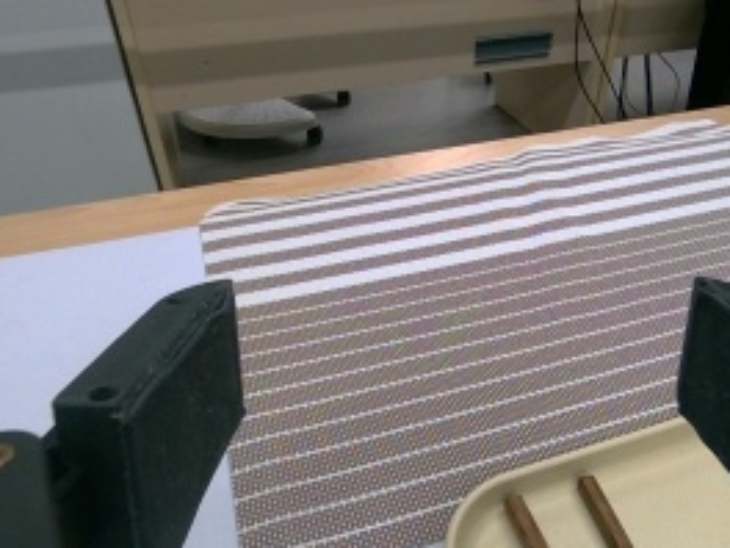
<question>between pixel 479,123 and pixel 6,408 which is further from camera</question>
<answer>pixel 479,123</answer>
<question>Do you think pixel 452,402 or pixel 1,208 is closer to the camera?</question>
<answer>pixel 452,402</answer>
<question>1 m: is pixel 123,192 farther than that from the camera?</question>
<answer>yep</answer>
<question>Quick check: how far is pixel 479,123 from pixel 70,352? (Unit: meters)</question>
<answer>1.92 m</answer>
<question>Depth reading at pixel 26,123? (Unit: meters)</question>
<answer>1.26 m</answer>
<question>What is the distance between the camera and pixel 70,352? (Unit: meters)</question>
<answer>0.29 m</answer>
